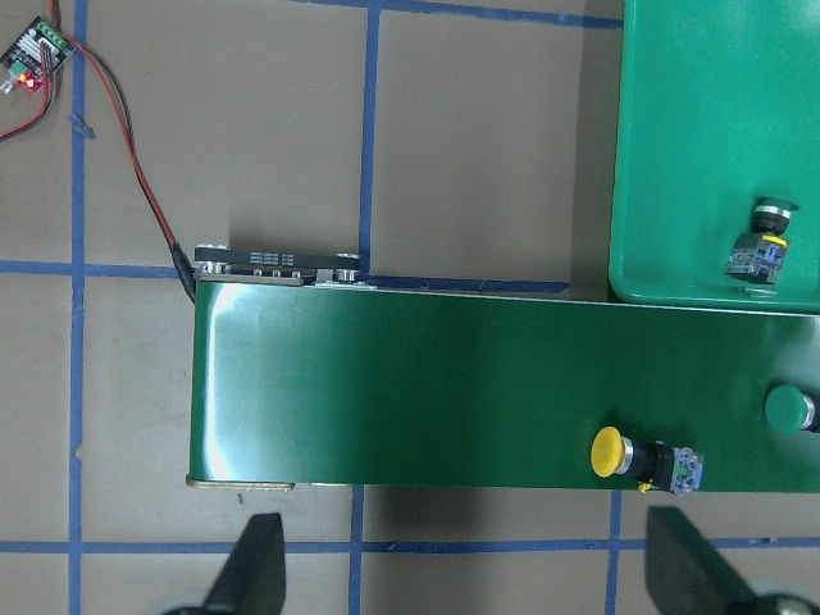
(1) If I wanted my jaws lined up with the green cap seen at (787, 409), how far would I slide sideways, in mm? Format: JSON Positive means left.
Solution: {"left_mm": -282}
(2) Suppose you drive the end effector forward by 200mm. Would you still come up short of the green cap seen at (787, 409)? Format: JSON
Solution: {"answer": true}
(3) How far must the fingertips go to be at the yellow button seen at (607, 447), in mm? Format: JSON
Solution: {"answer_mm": 330}
